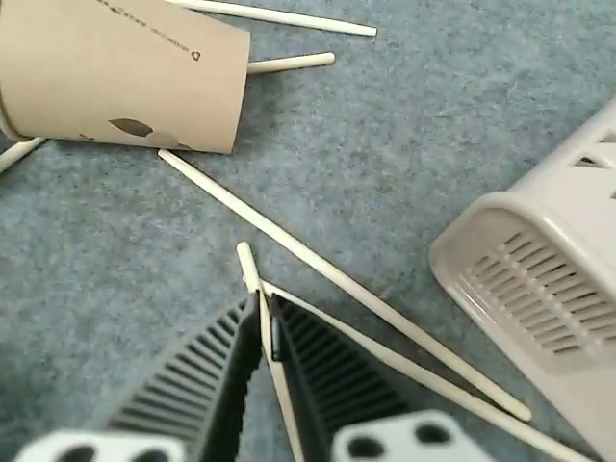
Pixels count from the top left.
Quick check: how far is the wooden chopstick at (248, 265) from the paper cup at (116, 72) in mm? 73mm.
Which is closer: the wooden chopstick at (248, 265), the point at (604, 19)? The wooden chopstick at (248, 265).
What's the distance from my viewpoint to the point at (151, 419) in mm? 82mm.
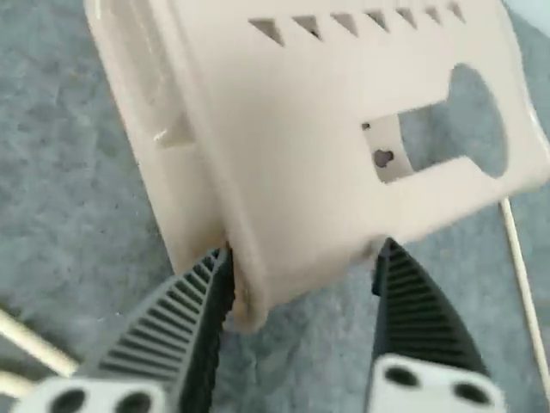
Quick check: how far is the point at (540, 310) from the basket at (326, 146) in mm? 188mm.
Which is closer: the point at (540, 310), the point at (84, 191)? The point at (84, 191).
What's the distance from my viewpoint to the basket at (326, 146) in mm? 128mm.
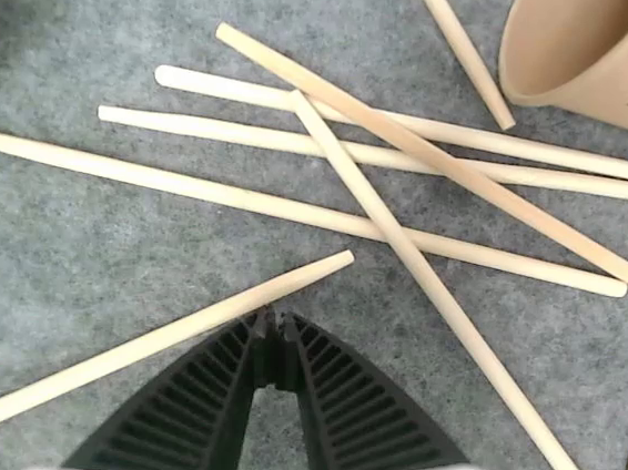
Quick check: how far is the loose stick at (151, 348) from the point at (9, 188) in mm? 61mm.
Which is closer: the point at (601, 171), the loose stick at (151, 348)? The loose stick at (151, 348).
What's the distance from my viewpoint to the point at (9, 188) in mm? 142mm.
